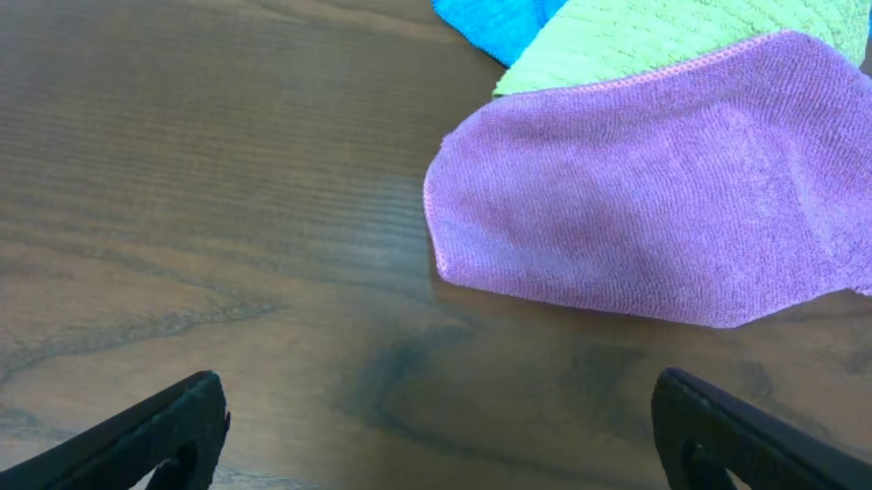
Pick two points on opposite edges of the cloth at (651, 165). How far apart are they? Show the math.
Actual size: about 10.8 cm
Edge pixels: (631, 78), (689, 322)
Apparent size = sqrt((689 - 631)^2 + (322 - 78)^2) = 251 px
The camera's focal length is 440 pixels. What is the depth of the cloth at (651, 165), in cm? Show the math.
Depth = focal length * actual size / apparent size = 440 * 10.8 / 251 = 18.9 cm
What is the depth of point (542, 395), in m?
0.180
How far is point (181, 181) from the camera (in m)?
0.206
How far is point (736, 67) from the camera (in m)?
0.177
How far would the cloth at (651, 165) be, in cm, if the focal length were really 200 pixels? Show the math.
Depth = focal length * actual size / apparent size = 200 * 10.8 / 251 = 8.6 cm
